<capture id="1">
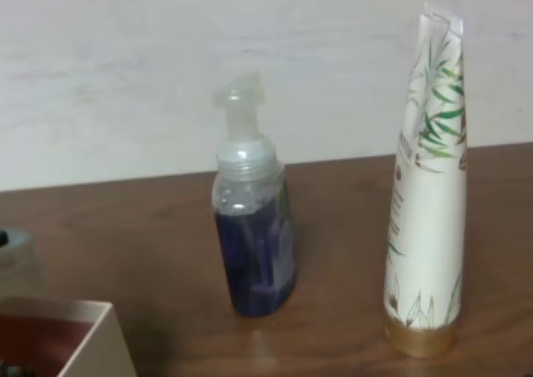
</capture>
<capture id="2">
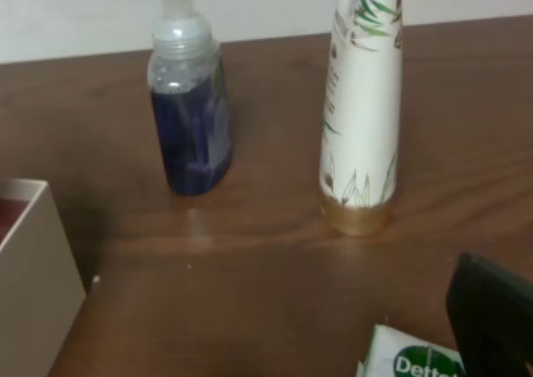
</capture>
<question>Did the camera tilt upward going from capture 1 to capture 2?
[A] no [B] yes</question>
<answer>[A]</answer>
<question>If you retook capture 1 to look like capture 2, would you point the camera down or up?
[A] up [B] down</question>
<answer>[B]</answer>
